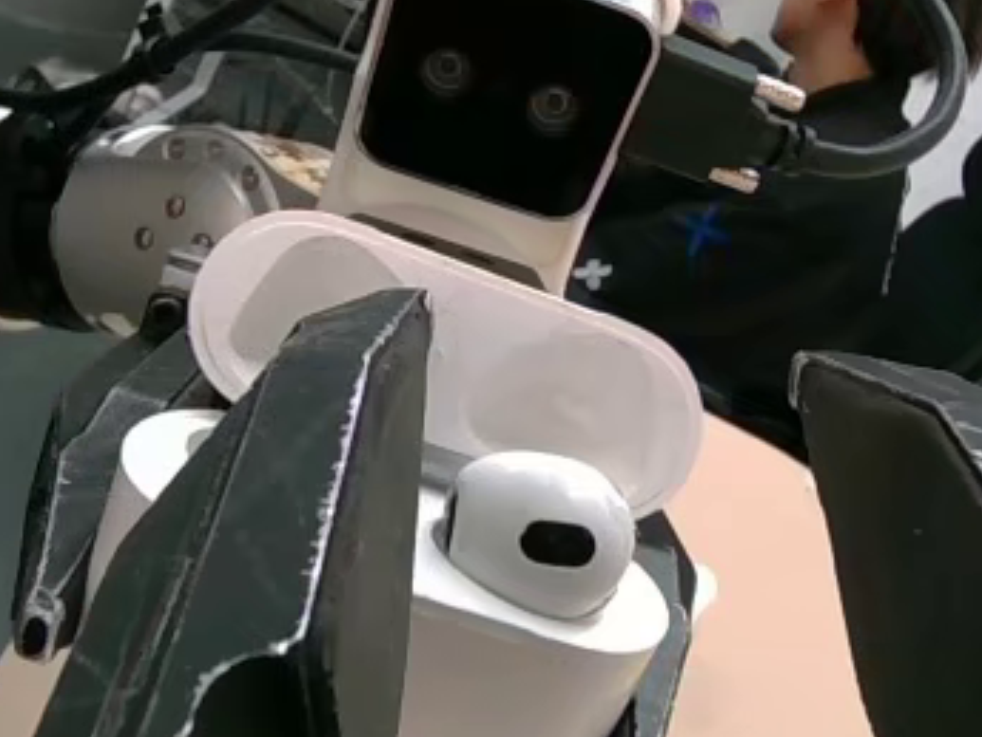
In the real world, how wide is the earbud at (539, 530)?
about 1.8 cm

